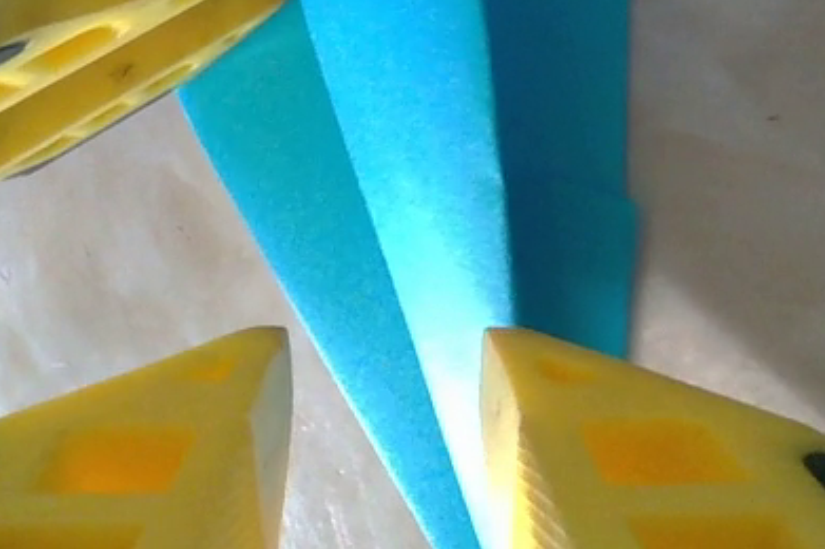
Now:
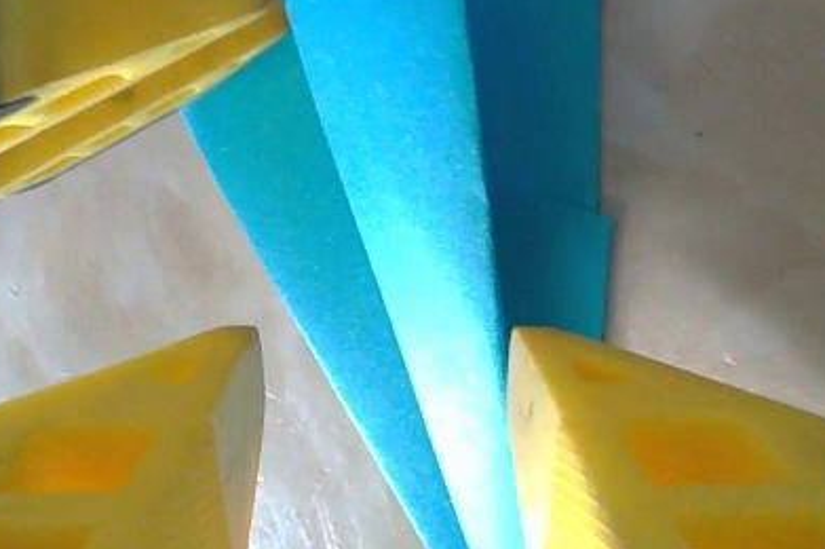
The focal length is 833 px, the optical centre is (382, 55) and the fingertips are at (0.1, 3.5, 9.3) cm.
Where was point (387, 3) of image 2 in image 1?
out of view
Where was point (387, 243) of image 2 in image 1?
[398, 228]
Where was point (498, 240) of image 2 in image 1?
[513, 225]
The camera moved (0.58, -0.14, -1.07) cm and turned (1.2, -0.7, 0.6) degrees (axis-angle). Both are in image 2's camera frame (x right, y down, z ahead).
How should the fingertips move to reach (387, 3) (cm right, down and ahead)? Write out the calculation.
In image 1: out of view, so can't triangulate
Estimated depth ≈ 12.1 cm
Right of the camera = (x - centre x) × depth / focal length = (387 - 382) × 12.1 / 833 = 0.1 cm
Down from the camera = (y - centre y) × depth / focal length = (3 - 55) × 12.1 / 833 = -0.8 cm
From the fingertips = (right, down, depth) - fingertips = (0.1, -0.8, 12.1) - (0.1, 3.5, 9.3) = (0.0, -4.3, 2.8) cm
Would the fingertips close on that exact spot? no
